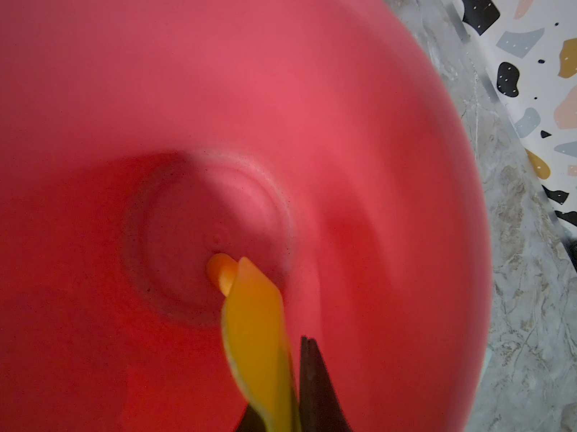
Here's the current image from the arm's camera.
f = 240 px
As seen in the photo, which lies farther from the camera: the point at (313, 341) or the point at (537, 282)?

That's the point at (537, 282).

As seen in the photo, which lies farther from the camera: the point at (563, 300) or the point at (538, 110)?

That's the point at (563, 300).

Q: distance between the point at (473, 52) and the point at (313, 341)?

~0.411 m

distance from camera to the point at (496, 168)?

It's about 0.330 m away.

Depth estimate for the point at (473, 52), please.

Somewhere near 0.317 m.

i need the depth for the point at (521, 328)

0.353 m or so.

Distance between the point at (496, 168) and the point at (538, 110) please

0.090 m or so.

